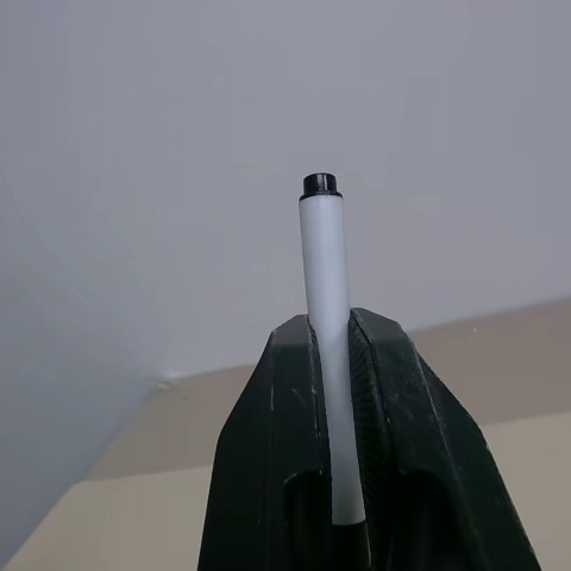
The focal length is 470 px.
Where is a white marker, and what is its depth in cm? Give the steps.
Location: (326, 321)
Edge pixels: (320, 190), (342, 525)
Apparent size = √((342 - 320)² + (525 - 190)²) = 336 px
Physical size ≈ 6.3 cm
Distance from the camera = focal length · physical size / apparent size = 470 · 6.3 / 336 = 8.8 cm
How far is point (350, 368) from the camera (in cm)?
8.9
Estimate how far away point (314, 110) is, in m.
0.466
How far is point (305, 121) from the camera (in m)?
0.471
